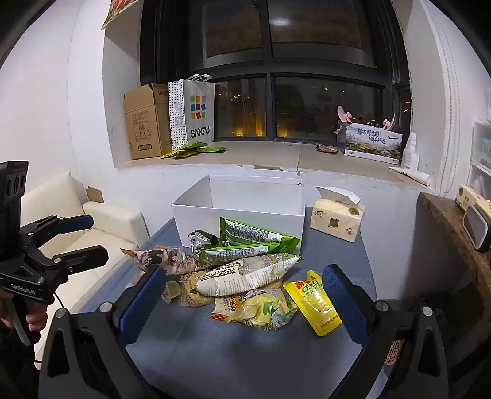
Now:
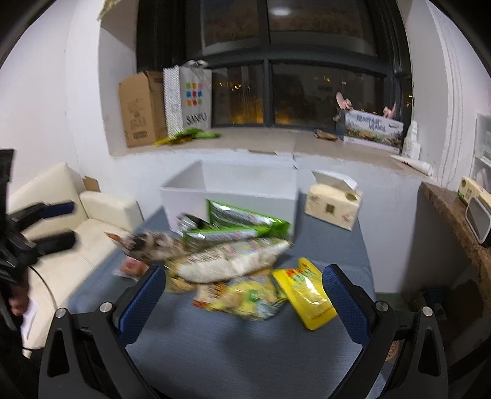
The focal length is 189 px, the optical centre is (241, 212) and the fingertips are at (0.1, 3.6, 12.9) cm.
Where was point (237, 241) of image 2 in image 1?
[250, 256]
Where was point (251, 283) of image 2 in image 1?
[265, 296]
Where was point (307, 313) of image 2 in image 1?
[316, 321]
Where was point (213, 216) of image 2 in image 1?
[226, 232]
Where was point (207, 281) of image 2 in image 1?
[223, 295]
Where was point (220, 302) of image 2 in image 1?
[236, 314]
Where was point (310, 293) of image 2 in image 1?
[318, 303]
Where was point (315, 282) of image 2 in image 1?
[322, 292]
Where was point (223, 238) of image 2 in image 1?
[236, 253]
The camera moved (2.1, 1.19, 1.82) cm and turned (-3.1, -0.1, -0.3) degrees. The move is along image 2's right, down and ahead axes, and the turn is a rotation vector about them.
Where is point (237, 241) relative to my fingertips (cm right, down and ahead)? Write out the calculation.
Match in image 1: (250, 256)
Lens distortion: small
With the camera's turn undone = (250, 256) rotated by (3.1, 0.1, 0.3) degrees = (250, 245)
Disparity in x = 250 − 237 = 13 px
Pixels from centre = 250 − 241 = 9 px
Depth = (focal length × move right − pixels from centre × move ahead) / disparity = (189 × 2.1 − 9 × 1.82) / 13 = (396.9 − 16.38) / 13 = 380.52 / 13 = 29.3 cm
Right of the camera = (x − centre x) × depth / focal length = (237 − 241) × 29.3 / 189 = -0.6 cm
Down from the camera = (y − centre y) × depth / focal length = (241 − 212) × 29.3 / 189 = 4.5 cm
From the fingertips = (right, down, depth) − fingertips = (-0.6, 4.5, 29.3) − (0.1, 3.6, 12.9) = (-0.7, 0.9, 16.4) cm
If I closed now, would that point be between the fingertips? no
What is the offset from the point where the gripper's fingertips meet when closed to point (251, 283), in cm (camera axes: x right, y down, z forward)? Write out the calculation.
Match in image 1: (265, 296)
Lens distortion: too large to triangulate
Estimated depth ≈ 22.9 cm
Right of the camera ≈ 1.2 cm
Down from the camera ≈ 9.1 cm
From the fingertips = (right, down, depth) − fingertips = (1.2, 9.1, 22.9) − (0.1, 3.6, 12.9) = (1.1, 5.5, 10.0) cm
If I closed now, would that point be between the fingertips? no
